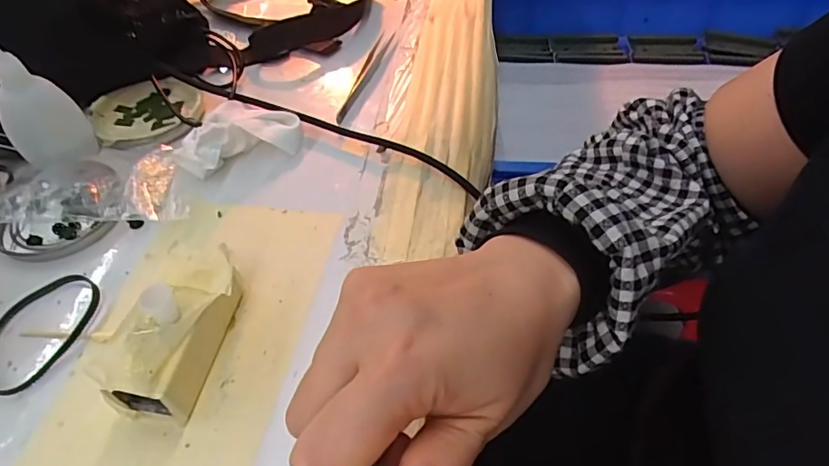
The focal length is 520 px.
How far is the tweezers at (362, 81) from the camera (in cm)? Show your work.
Opposite edges: (393, 32), (341, 123)
Real size across the view ≈ 8.5 cm
Apparent size = √((393 - 341)² + (123 - 32)²) = 105 px
Depth = focal length · real size / apparent size = 520 · 8.5 / 105 = 42.1 cm
